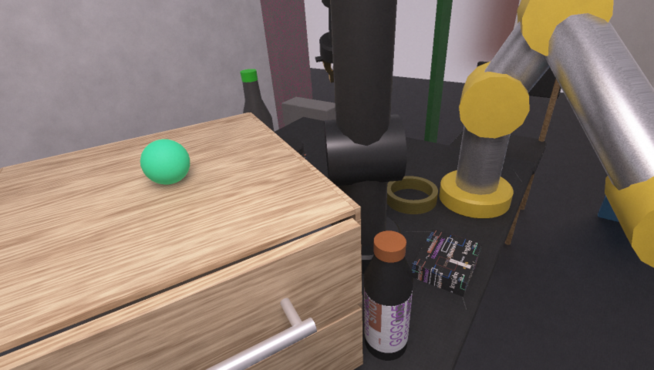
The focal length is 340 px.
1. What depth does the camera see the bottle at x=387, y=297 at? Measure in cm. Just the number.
32.4
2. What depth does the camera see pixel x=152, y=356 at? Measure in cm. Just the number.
22.6
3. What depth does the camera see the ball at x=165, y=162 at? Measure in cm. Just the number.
30.4
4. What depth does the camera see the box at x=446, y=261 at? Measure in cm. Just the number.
46.2
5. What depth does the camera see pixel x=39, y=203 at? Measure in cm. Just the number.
31.6
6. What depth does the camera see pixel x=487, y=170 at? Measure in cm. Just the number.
55.5
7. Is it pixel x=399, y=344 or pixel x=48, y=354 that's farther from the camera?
pixel x=399, y=344
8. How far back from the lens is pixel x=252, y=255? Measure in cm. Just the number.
37.8
